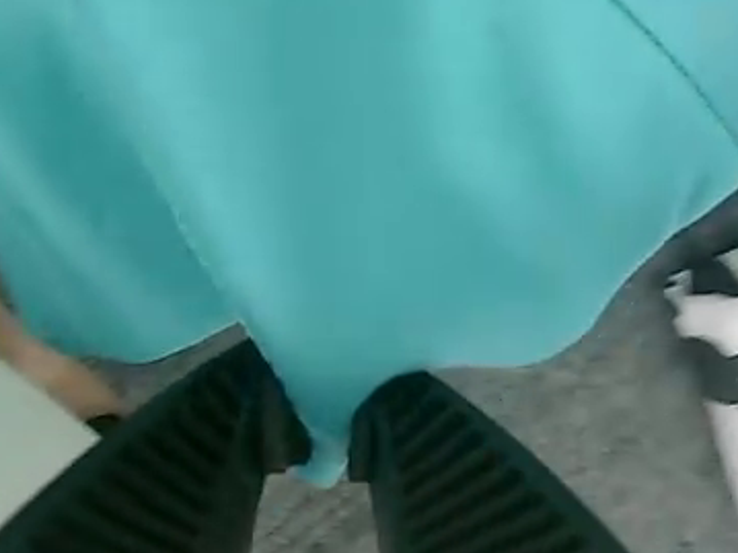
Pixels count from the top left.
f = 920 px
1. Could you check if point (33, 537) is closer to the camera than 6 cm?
No
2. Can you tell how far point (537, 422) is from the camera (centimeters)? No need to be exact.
25 cm from the camera.
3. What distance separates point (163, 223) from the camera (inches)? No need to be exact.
Estimated at 8 in.
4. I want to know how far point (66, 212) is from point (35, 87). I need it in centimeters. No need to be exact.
Around 3 cm.
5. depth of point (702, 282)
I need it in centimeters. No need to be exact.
About 22 cm.
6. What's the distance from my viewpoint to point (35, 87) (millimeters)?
Point (35, 87) sits about 191 mm away.
